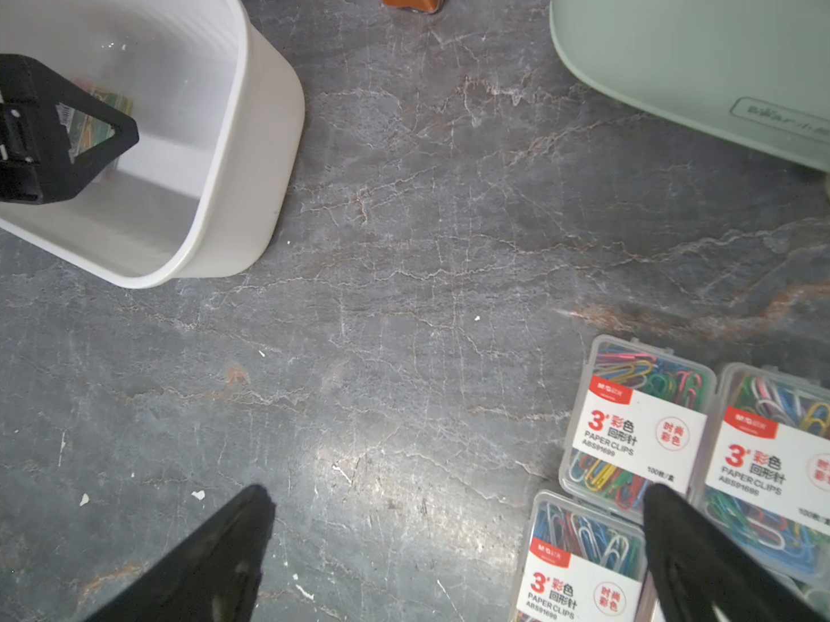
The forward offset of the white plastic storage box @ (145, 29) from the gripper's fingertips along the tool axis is 26.2 cm.
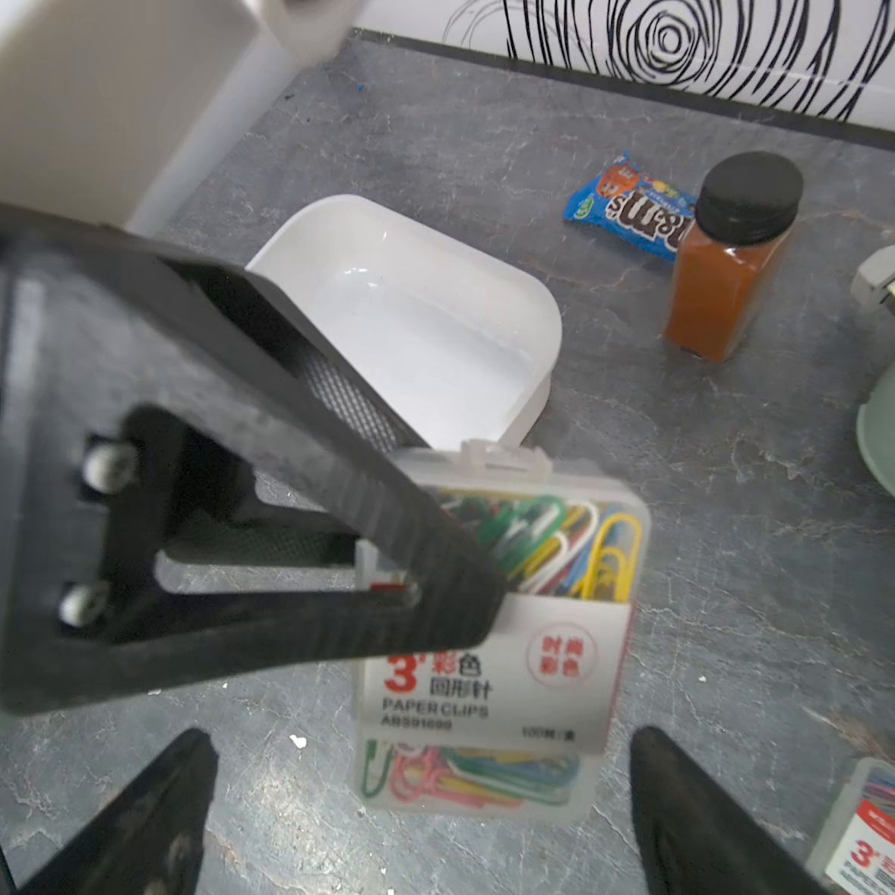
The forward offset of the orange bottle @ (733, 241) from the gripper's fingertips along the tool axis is 20.0 cm.
